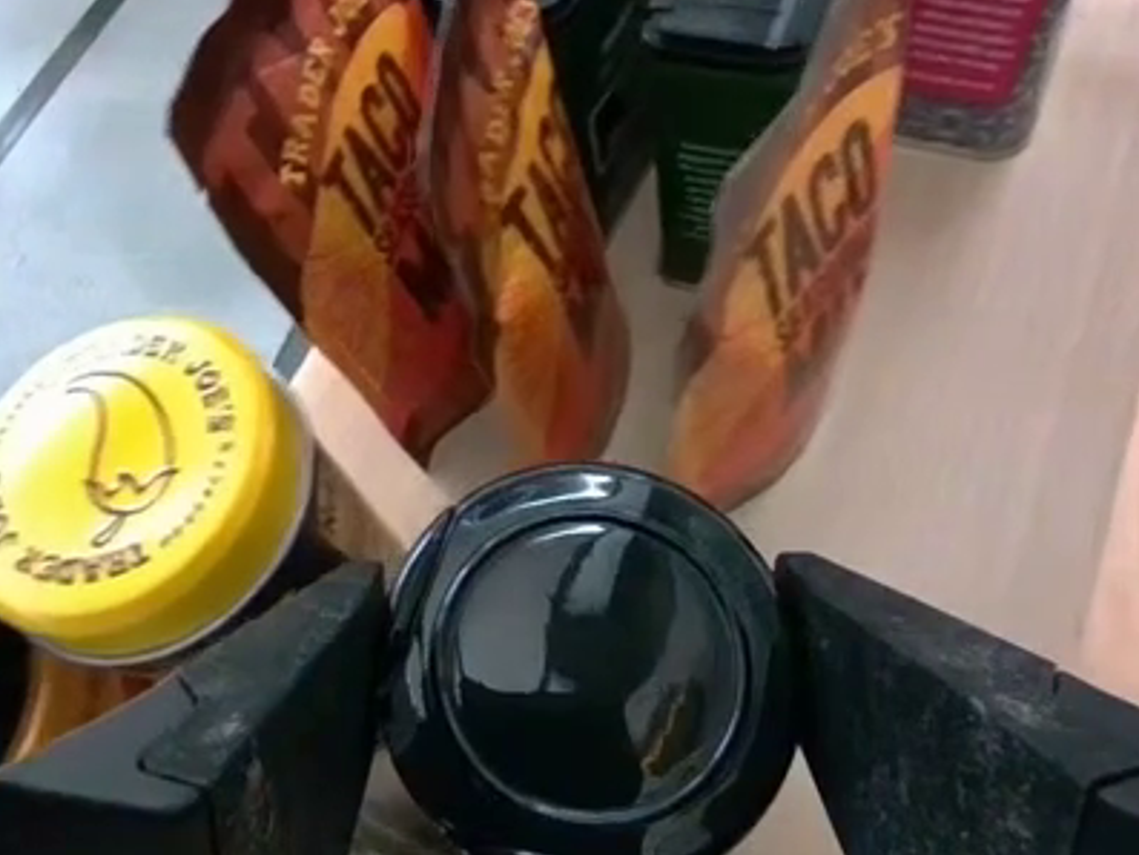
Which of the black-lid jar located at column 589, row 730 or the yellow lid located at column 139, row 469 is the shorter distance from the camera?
the black-lid jar

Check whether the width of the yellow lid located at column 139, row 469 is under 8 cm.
yes

